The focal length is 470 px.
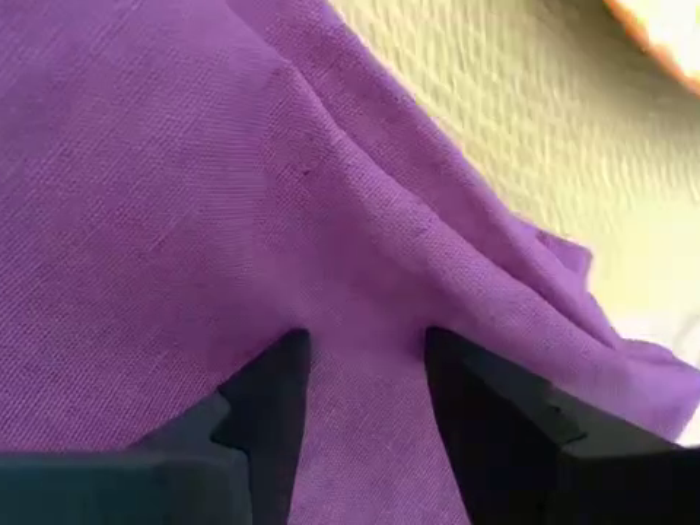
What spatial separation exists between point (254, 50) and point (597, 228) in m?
0.113

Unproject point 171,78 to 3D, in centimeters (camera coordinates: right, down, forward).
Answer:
(-3.6, -3.7, 9.4)

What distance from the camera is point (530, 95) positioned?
12.9 centimetres

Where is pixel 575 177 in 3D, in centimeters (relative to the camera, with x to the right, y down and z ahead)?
(6.5, -2.5, 14.1)

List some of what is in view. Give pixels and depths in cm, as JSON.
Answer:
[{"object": "purple napkin", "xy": [359, 314], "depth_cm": 11.4}, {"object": "mat", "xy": [498, 131], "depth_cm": 12.7}]

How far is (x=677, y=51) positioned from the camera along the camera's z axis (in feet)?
0.428

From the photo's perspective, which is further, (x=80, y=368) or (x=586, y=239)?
(x=586, y=239)

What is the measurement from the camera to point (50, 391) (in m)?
0.090

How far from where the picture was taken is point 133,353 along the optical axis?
0.097 metres

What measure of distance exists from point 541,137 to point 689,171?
0.065 meters

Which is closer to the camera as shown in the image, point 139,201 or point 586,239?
point 139,201

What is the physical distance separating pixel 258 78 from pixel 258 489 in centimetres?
8.0

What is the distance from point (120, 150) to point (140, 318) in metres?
0.035

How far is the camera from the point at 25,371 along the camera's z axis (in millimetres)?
88

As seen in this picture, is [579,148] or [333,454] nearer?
[333,454]

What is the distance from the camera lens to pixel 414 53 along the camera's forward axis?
0.113 m

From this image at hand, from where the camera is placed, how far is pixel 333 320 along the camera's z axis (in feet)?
0.369

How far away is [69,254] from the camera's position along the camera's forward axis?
0.299 feet
